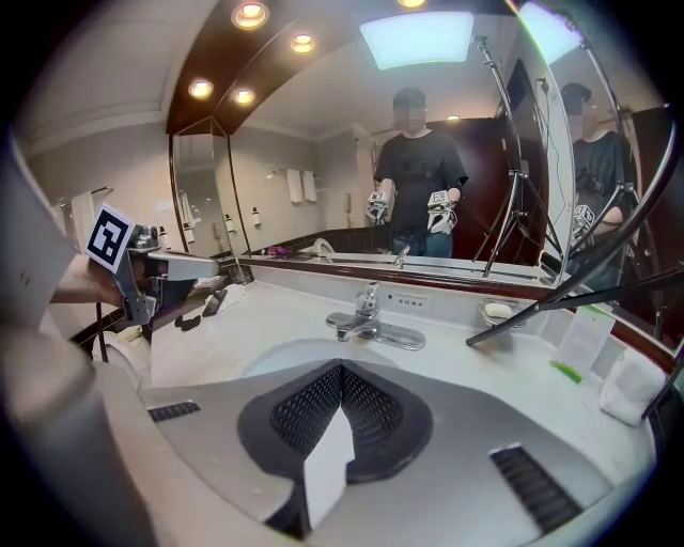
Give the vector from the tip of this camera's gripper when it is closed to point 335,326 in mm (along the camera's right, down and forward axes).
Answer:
(-16, 85, 325)

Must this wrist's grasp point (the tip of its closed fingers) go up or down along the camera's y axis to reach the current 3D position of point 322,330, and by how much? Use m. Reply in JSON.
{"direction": "down", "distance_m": 0.096}

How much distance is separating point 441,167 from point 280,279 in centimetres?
103.8

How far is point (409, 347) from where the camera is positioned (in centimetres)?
32.4

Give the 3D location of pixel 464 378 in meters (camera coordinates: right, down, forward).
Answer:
(0.223, 0.190, 0.226)

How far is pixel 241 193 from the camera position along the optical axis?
3.878ft

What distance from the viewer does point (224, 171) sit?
1.038m

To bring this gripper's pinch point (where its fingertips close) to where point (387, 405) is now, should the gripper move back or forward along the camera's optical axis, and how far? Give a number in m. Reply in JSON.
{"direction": "back", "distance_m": 0.042}

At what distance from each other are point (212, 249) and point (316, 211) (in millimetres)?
1243

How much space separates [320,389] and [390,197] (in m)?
1.054

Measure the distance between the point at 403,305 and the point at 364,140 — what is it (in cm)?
203.4

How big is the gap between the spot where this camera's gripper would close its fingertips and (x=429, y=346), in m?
0.307

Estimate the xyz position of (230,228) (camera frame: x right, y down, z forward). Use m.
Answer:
(-0.973, -0.413, 1.196)

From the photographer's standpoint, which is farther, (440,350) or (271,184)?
(271,184)

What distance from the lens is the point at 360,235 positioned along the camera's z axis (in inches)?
77.17

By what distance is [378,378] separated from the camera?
0.258 ft

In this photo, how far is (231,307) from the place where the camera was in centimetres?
60.4

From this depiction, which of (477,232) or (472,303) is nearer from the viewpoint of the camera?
(472,303)

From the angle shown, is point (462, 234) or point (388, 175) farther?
point (462, 234)

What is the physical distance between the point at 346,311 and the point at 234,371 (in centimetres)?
34.6

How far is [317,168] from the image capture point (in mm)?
1802

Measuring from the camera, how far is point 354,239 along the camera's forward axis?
6.614ft

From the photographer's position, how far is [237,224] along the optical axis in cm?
123.5

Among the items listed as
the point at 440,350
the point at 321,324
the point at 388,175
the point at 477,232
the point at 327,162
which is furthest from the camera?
the point at 327,162

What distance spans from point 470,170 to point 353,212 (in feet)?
4.239

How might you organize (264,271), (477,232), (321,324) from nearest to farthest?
1. (321,324)
2. (264,271)
3. (477,232)

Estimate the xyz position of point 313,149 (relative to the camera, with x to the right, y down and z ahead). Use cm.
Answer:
(-37.4, -160.4, 171.3)
